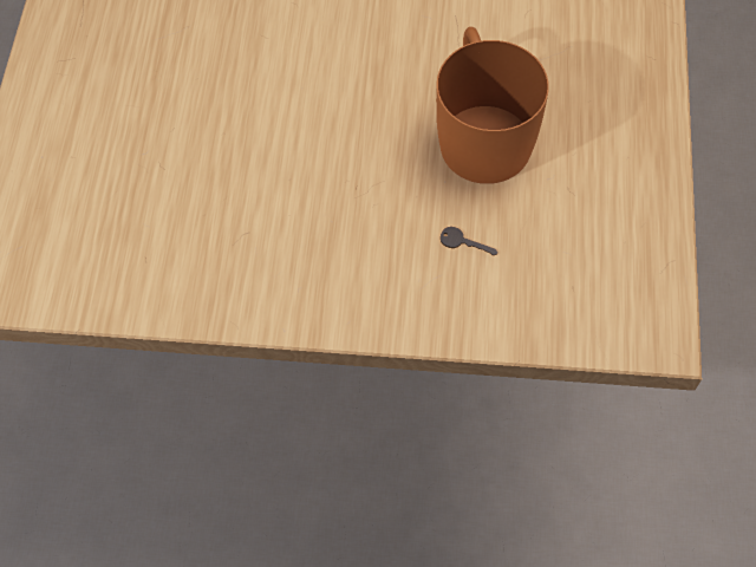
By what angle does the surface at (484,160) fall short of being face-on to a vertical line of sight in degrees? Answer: 87
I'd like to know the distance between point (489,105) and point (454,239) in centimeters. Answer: 15
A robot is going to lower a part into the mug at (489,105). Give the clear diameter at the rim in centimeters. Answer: 9
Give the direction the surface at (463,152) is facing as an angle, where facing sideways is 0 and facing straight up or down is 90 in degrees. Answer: 3
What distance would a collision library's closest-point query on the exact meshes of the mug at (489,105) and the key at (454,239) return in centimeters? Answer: 5
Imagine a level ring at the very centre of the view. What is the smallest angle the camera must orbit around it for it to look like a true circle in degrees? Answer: 26
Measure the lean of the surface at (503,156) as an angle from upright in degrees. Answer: 3
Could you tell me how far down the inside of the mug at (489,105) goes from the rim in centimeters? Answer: 9
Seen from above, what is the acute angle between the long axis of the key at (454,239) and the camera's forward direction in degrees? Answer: 64
